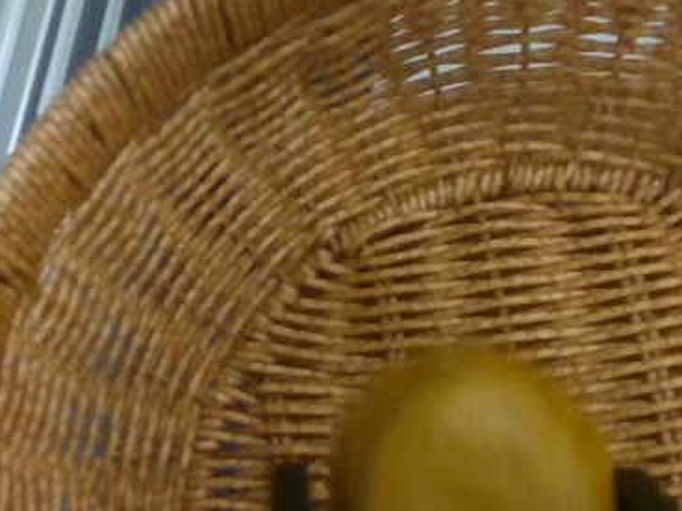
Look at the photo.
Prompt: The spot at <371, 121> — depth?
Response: 0.287 m

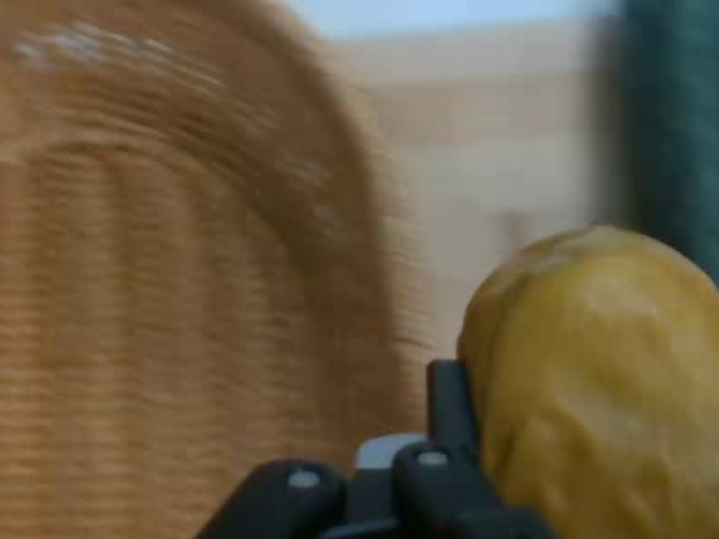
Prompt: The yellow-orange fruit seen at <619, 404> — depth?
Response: 0.146 m

